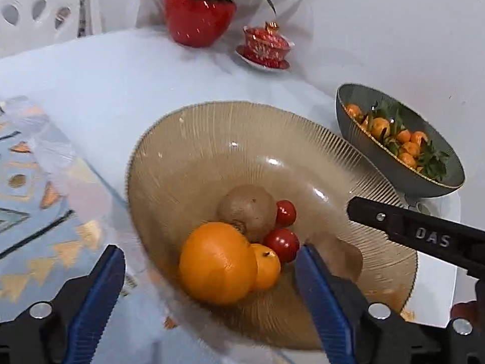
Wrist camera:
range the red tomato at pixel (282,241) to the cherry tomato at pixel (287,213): 4.5 centimeters
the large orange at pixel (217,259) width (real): 5.2 centimeters
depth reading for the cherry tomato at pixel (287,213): 30.1 centimeters
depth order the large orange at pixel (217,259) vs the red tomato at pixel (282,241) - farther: the red tomato
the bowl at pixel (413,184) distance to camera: 35.4 centimeters
